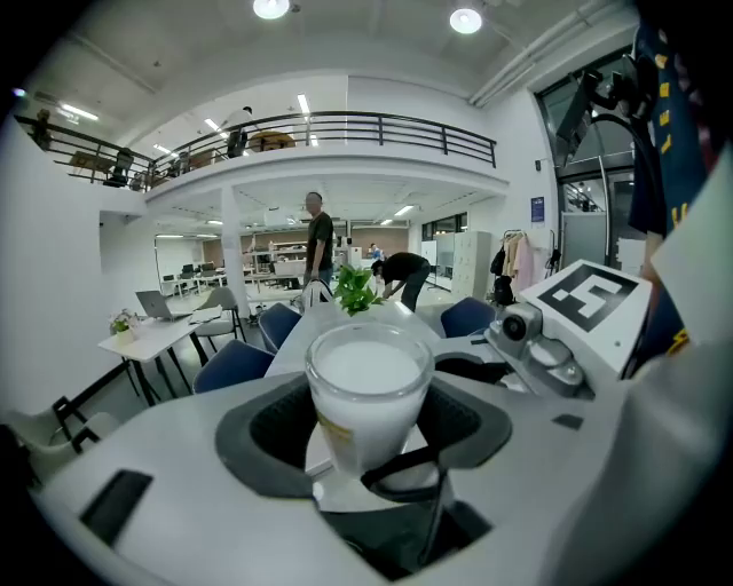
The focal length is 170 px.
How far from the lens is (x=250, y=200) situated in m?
3.732

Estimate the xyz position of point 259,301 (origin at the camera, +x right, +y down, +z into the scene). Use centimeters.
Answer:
(-204.9, 22.8, 300.3)

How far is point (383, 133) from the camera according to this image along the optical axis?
8.424ft

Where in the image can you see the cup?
(367,385)

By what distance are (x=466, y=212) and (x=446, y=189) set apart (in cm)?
133.4

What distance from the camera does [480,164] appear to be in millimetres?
2618

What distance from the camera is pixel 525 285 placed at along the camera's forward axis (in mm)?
2525

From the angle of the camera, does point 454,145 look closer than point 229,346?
No

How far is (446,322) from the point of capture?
1145mm

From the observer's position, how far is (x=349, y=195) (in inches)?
165.00

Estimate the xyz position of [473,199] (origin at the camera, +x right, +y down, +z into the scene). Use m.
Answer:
(2.848, -2.399, 3.858)

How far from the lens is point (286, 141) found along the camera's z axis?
8.204 ft

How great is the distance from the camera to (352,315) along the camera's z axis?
0.767 meters

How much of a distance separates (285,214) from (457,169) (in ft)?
10.633

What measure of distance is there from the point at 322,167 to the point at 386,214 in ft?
10.616

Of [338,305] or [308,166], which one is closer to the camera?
[338,305]

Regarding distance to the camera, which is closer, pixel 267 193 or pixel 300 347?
pixel 300 347

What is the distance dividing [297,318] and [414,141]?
12.166 feet
